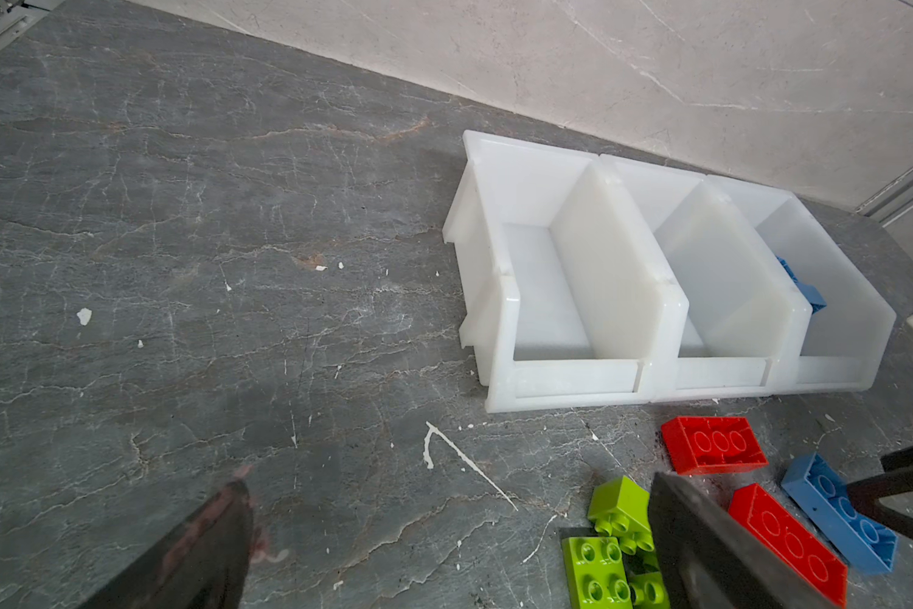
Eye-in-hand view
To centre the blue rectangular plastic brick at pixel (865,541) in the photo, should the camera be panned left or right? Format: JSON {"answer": "right"}
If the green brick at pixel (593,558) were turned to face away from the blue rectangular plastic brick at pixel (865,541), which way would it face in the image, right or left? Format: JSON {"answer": "left"}
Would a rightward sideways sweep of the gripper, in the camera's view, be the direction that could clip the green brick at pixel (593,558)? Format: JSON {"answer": "yes"}
